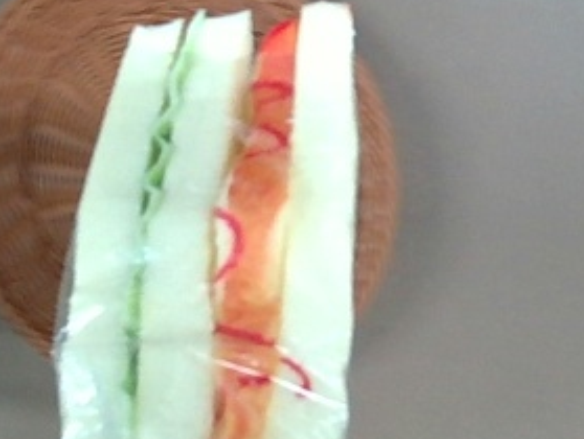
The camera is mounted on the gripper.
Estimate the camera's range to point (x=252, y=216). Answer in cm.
14.8 cm

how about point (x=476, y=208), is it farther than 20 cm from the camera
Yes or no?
Yes

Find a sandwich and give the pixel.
(x=210, y=329)

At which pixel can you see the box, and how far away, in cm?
Can't see any box

